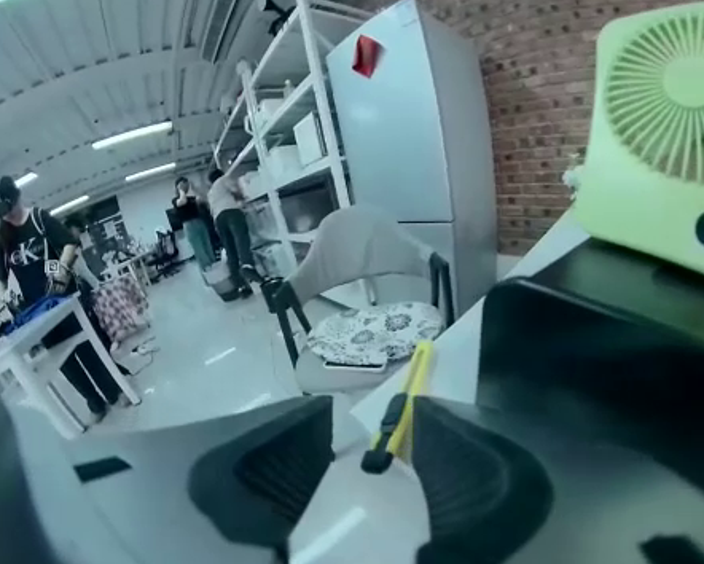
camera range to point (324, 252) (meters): 0.899
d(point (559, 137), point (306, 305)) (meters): 2.150
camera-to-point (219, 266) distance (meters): 2.553
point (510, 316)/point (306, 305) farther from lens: point (306, 305)
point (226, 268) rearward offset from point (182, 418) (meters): 1.422
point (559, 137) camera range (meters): 0.807
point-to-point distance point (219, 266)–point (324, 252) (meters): 2.159
